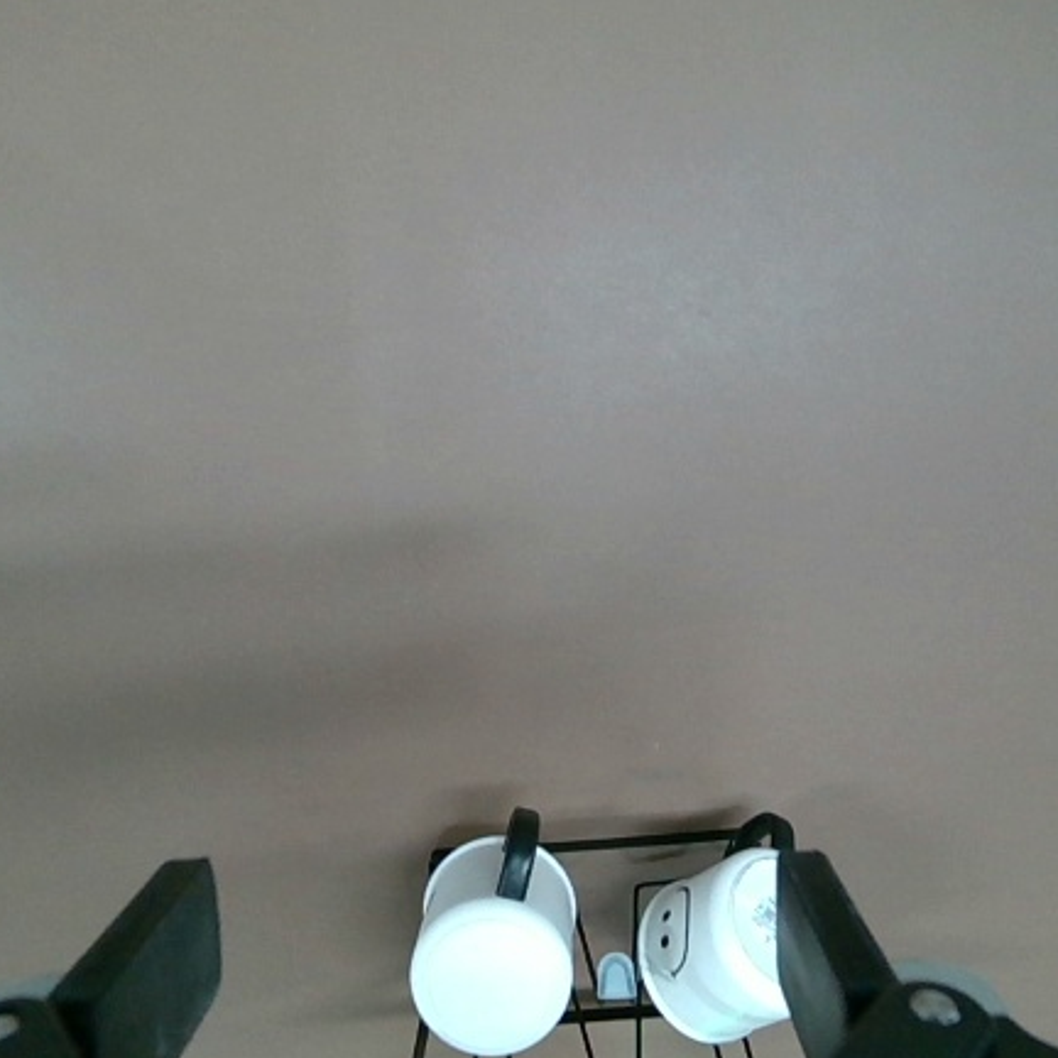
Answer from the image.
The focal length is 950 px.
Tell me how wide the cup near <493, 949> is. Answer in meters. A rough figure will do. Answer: ~0.08 meters
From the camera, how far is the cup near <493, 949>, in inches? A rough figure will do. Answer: ~19 inches
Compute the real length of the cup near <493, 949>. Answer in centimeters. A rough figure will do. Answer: ~12 centimeters
